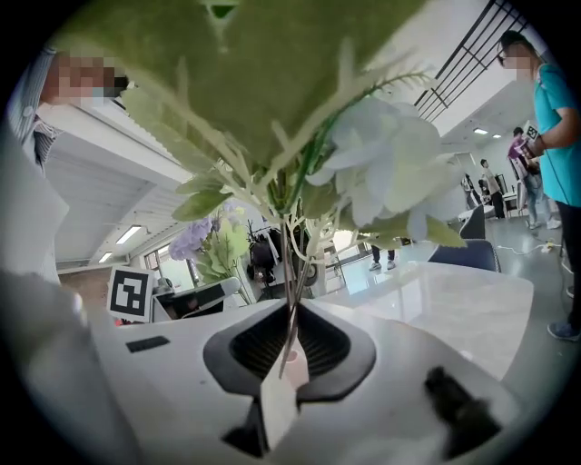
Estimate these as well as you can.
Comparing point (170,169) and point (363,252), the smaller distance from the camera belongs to point (170,169).
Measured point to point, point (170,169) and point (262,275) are 8 feet apart.
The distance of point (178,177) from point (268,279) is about 8 feet.
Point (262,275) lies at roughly 9 feet from the camera.
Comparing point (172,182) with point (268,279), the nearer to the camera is point (172,182).
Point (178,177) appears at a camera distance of 6 feet.
